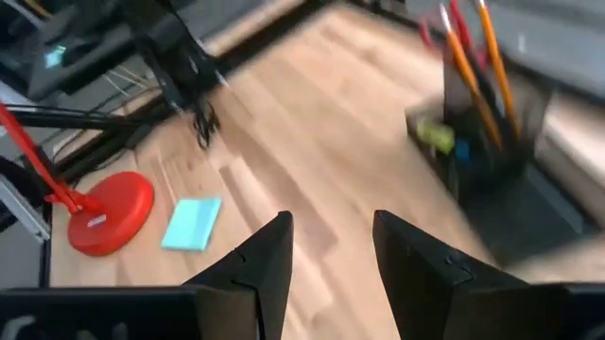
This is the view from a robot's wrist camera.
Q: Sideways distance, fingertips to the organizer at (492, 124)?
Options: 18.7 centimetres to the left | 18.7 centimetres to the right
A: 18.7 centimetres to the right
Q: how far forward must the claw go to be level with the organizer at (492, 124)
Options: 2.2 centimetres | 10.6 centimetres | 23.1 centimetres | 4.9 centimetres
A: 23.1 centimetres
